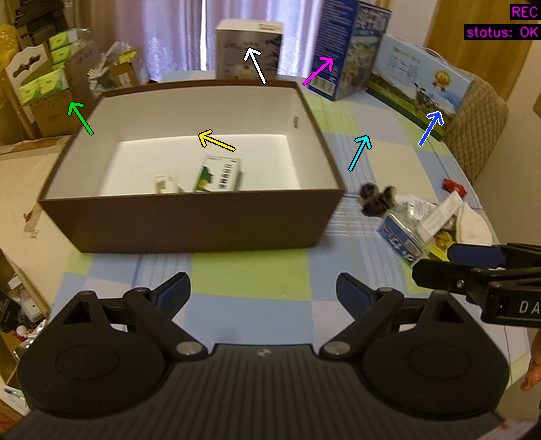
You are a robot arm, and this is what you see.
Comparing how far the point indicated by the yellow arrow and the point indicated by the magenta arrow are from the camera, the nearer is the point indicated by the yellow arrow.
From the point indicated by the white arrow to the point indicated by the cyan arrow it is 29.7 cm.
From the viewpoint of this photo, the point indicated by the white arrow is 39.9 cm away.
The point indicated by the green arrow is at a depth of 65.8 cm.
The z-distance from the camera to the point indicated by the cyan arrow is 48.7 cm.
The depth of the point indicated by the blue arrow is 49.6 cm.
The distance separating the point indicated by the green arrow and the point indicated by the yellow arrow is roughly 70.4 cm.
